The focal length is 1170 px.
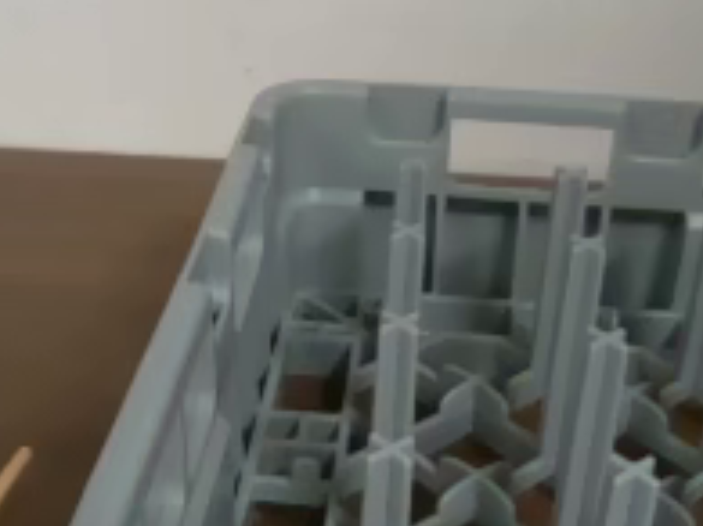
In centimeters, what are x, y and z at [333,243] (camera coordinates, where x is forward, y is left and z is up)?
(45.9, 0.8, 0.8)

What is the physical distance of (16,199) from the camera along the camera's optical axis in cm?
57.4

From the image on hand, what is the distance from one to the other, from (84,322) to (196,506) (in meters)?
0.207

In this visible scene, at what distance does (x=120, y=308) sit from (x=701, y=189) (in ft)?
0.776

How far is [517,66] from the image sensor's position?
59.8 cm

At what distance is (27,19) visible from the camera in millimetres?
600

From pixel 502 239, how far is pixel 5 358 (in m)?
0.199

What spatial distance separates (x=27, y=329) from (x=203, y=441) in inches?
8.00

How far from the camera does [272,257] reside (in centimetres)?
41.8

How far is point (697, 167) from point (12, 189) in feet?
1.093

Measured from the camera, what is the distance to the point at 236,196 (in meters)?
0.348

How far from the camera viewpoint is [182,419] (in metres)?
0.270

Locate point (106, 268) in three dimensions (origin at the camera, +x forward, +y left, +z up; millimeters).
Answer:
(518, 109, -3)

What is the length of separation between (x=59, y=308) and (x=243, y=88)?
0.586 feet

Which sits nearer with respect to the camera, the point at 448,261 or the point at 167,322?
the point at 167,322

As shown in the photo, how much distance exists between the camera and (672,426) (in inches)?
16.67

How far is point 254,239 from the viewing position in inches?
14.50

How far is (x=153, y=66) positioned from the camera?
0.608m

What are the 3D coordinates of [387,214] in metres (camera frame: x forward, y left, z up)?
(0.457, -0.013, 0.019)
